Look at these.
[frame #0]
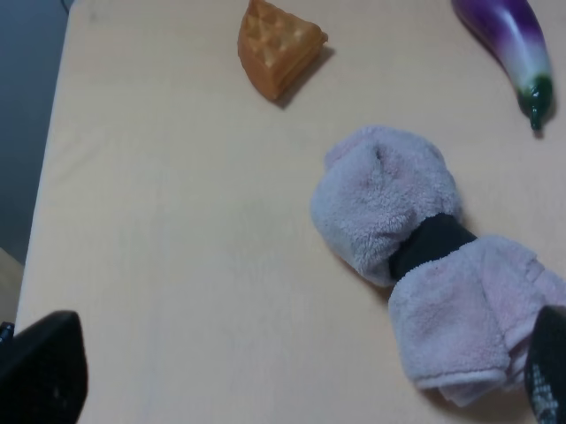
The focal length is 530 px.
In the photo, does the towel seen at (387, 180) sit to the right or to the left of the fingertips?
right

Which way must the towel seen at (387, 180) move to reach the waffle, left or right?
left

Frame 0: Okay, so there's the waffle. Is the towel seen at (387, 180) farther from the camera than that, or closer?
closer

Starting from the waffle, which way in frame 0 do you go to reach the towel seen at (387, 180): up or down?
down

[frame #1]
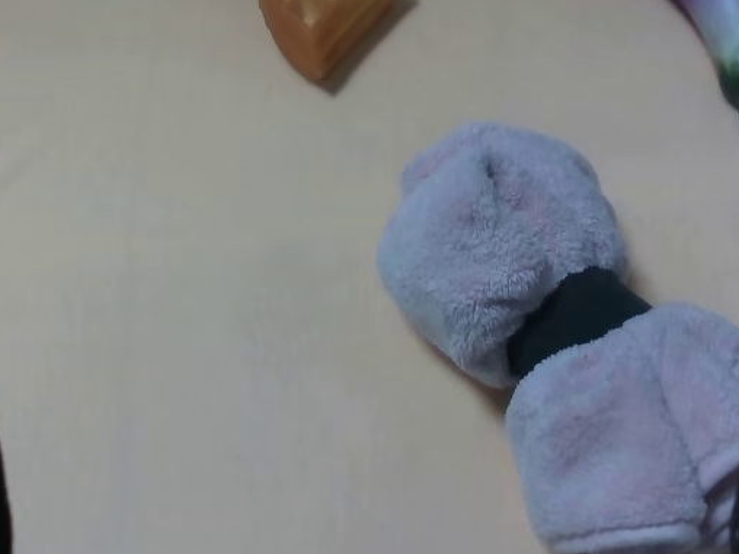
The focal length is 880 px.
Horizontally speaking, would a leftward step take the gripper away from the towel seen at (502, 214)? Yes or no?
yes

